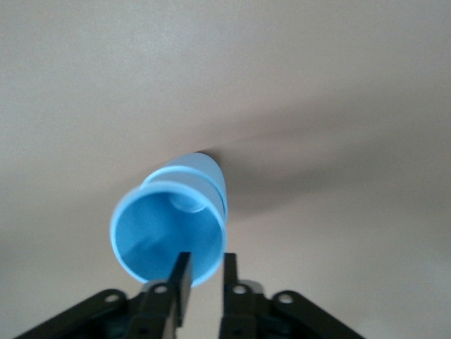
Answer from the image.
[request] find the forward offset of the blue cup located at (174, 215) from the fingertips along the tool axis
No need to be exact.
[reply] Close to 5 in.
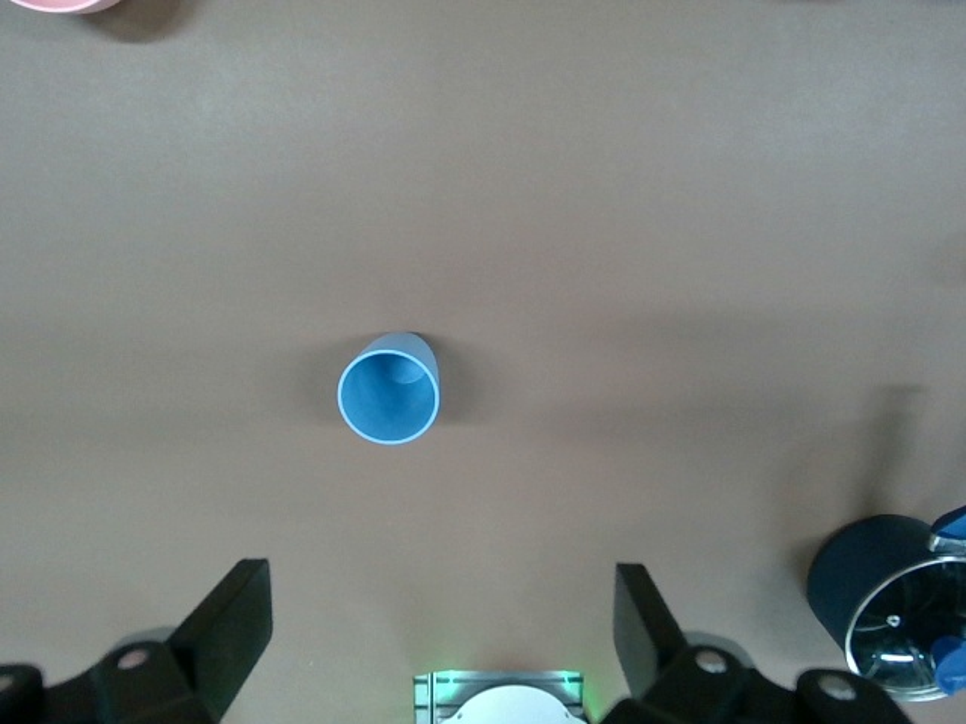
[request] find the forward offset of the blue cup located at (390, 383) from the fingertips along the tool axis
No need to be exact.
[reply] Close to 15 in.
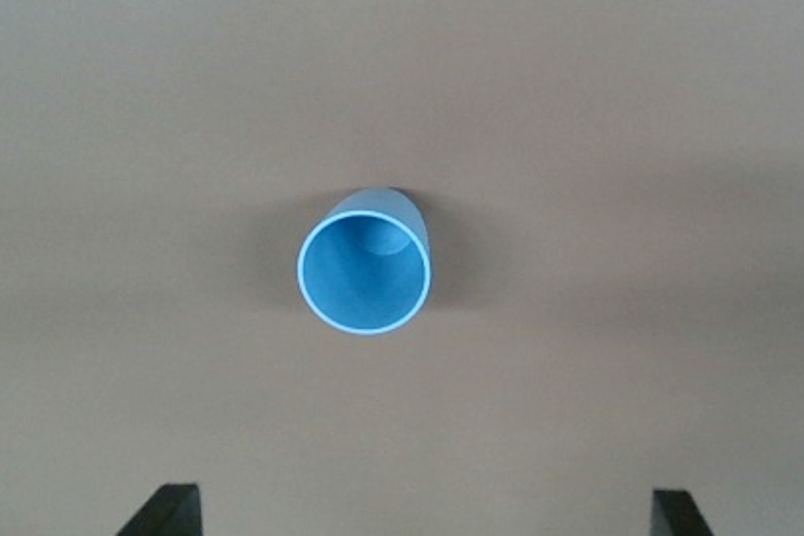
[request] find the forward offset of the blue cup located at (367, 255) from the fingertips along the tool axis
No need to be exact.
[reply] Close to 15 in.
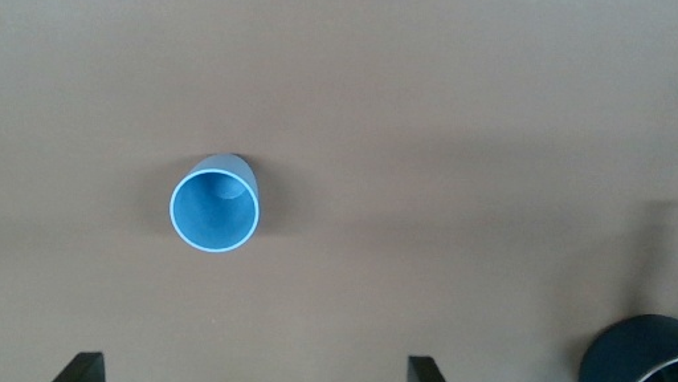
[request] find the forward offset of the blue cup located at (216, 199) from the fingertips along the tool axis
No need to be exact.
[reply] Close to 15 in.
